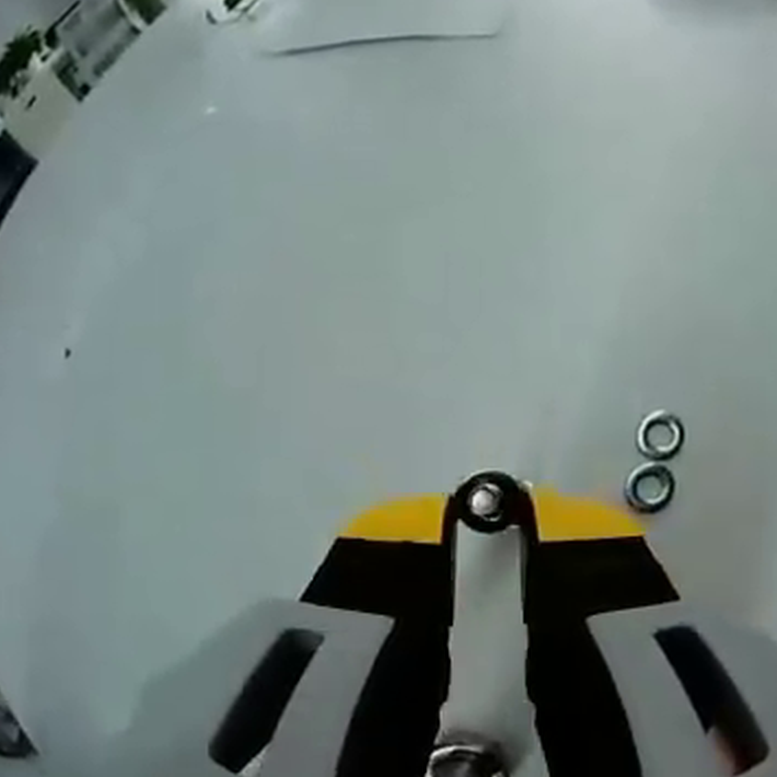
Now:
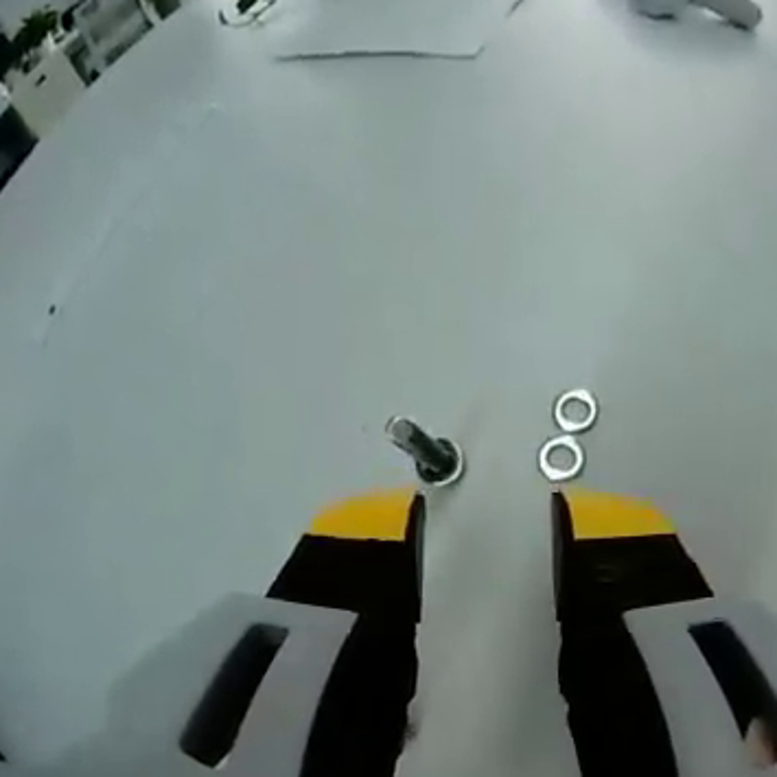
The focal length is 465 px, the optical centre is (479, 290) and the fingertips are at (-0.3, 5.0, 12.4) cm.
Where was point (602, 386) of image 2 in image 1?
[654, 388]
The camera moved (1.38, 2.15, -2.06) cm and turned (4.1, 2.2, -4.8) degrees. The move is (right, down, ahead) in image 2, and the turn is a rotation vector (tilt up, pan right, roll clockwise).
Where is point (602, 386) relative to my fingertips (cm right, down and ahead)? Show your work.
Match in image 1: (654, 388)
Lens distortion: too large to triangulate
Estimated depth ≈ 19.2 cm
Right of the camera ≈ 5.3 cm
Down from the camera ≈ 4.1 cm
Offset = (right, down, depth) - fingertips = (5.3, 4.1, 19.2) - (-0.3, 5.0, 12.4) = (5.6, -0.9, 6.8) cm
Between the fingers? no
